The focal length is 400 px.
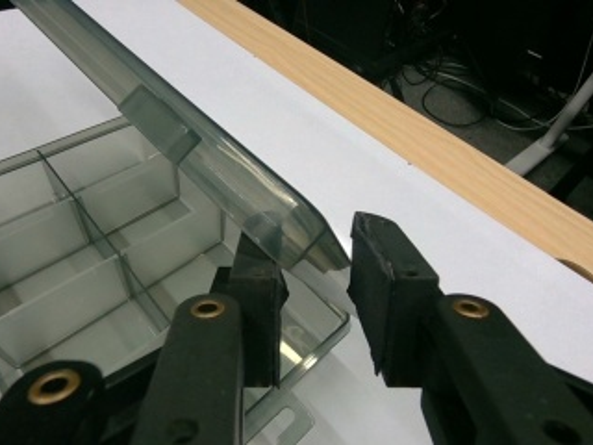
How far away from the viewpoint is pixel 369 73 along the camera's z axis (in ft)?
5.197

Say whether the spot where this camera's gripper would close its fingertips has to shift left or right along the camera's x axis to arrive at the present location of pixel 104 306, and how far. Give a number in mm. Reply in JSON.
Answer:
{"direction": "left", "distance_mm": 107}

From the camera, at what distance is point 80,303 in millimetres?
194

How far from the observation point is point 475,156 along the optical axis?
39.0cm

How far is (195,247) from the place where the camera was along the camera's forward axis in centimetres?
23.8

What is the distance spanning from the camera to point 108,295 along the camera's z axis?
205mm

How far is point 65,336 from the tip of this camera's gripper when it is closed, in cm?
16.1

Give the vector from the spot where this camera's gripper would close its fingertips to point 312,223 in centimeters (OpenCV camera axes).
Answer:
(-0.2, -0.6, -2.9)

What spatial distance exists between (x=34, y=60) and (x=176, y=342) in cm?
40.5

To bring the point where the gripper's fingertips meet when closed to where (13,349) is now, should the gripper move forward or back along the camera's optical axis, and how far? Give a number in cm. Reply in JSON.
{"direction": "forward", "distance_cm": 6.7}

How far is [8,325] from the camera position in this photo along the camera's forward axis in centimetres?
16.8

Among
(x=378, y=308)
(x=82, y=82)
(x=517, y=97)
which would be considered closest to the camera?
(x=378, y=308)

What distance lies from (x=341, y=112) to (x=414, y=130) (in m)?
0.074

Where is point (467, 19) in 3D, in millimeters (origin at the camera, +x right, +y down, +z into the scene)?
(705, -837, 1673)

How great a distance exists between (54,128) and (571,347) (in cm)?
38.3

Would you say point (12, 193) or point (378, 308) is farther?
point (12, 193)

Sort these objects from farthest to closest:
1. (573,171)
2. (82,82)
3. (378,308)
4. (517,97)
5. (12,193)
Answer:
(517,97)
(573,171)
(82,82)
(12,193)
(378,308)

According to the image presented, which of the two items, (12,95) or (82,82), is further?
(82,82)

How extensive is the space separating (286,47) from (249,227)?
44.2 cm

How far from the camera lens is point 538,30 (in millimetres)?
1494

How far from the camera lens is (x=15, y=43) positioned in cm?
36.9

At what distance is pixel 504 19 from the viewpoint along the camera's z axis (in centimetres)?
156.2

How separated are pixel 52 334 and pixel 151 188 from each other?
0.100m

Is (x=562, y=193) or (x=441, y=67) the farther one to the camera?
(x=441, y=67)

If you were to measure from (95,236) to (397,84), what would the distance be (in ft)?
5.441

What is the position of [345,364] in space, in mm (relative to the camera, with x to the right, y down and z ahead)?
(26, 76, 217)

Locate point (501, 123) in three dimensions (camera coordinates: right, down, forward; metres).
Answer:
(0.801, -0.389, 1.598)
